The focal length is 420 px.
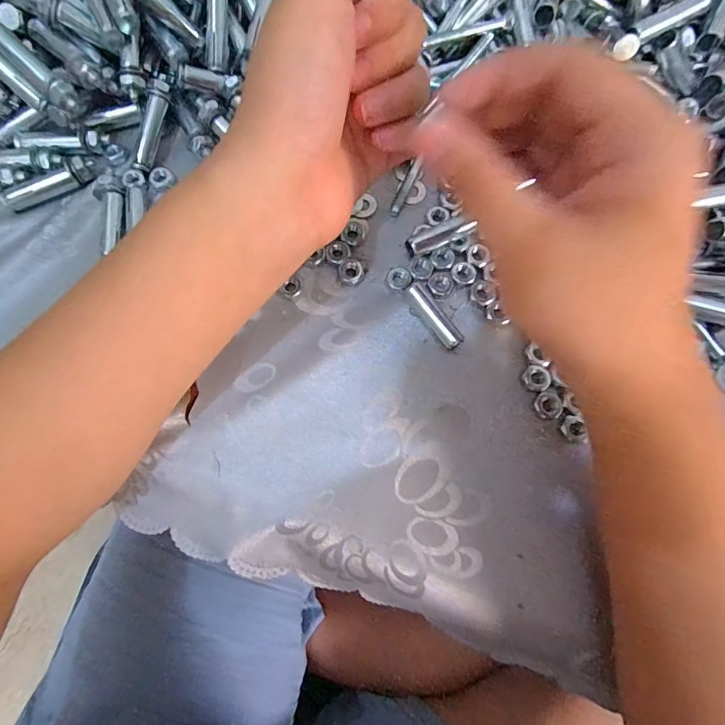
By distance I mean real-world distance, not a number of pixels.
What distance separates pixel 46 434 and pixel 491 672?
37.4cm

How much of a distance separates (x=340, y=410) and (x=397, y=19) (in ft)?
0.534

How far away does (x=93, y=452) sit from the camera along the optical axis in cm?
16.2

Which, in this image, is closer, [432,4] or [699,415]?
[699,415]

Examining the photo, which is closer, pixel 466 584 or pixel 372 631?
pixel 466 584

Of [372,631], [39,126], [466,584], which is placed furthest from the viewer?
[372,631]

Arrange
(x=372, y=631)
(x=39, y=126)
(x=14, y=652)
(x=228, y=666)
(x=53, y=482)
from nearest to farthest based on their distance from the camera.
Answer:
(x=53, y=482)
(x=39, y=126)
(x=228, y=666)
(x=372, y=631)
(x=14, y=652)

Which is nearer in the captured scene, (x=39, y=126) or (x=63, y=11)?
(x=63, y=11)

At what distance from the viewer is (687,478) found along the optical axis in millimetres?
148

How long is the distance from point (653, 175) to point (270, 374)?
0.169 meters

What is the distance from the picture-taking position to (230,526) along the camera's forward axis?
207 millimetres

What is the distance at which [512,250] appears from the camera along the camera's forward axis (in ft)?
0.468

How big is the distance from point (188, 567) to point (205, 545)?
148 millimetres

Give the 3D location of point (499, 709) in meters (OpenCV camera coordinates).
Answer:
(0.101, 0.263, 0.337)

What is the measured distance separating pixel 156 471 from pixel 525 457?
7.27 inches

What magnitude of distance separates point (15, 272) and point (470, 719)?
447 mm

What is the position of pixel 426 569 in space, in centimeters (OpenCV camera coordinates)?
(2.9, 9.7, 20.4)

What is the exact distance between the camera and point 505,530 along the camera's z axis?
0.688 ft

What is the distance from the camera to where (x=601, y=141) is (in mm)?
132

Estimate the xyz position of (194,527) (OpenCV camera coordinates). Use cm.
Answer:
(-8.7, 8.4, 20.9)

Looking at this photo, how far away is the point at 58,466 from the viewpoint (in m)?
0.157

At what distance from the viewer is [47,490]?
0.160m

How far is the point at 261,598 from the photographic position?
1.147 feet
